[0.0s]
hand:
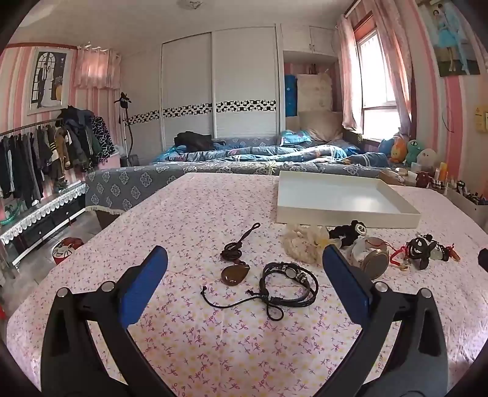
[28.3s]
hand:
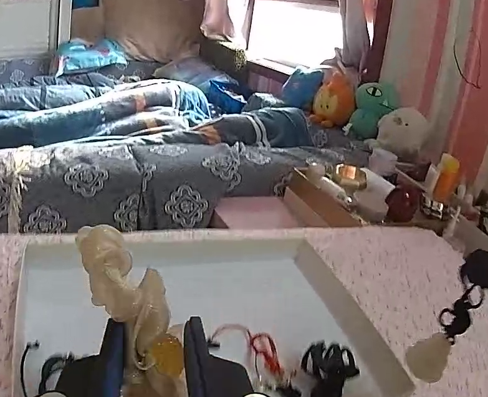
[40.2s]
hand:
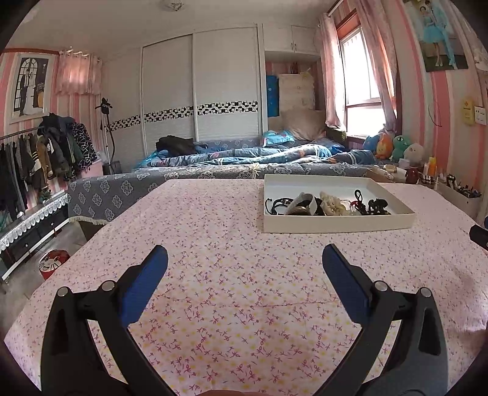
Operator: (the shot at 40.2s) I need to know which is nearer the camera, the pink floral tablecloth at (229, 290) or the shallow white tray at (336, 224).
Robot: the pink floral tablecloth
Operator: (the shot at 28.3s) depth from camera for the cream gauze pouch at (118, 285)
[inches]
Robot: 4.3 inches
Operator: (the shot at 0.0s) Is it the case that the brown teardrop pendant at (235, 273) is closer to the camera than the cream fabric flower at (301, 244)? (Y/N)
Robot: Y
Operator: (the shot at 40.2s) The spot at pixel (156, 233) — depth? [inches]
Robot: 12.4 inches
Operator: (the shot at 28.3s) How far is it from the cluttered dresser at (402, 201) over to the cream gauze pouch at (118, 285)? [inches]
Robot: 27.7 inches
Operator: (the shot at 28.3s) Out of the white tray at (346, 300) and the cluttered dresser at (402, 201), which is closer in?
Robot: the white tray
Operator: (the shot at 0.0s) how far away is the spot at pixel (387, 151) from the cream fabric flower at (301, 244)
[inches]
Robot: 62.9 inches
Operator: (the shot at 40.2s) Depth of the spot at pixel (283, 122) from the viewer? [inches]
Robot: 105.1 inches
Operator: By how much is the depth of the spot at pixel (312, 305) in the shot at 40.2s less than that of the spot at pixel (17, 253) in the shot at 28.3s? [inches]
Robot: 7.9 inches
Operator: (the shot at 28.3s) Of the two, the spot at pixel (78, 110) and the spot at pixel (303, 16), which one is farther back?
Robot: the spot at pixel (303, 16)
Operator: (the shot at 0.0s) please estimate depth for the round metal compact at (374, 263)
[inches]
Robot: 7.3 inches
